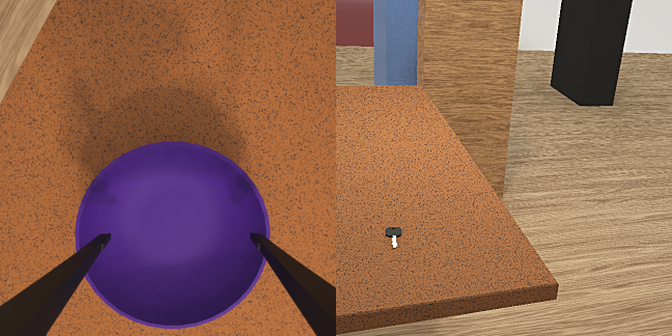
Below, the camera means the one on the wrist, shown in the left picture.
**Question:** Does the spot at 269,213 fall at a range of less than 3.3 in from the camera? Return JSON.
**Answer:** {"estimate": false}

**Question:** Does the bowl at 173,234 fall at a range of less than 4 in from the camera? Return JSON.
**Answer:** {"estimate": false}

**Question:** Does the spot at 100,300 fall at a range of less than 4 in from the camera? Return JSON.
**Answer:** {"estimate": false}

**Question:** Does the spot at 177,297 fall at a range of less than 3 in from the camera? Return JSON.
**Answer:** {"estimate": false}

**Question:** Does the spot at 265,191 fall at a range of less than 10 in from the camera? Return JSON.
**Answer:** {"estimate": true}

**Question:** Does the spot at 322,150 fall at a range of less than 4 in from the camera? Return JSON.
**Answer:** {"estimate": false}

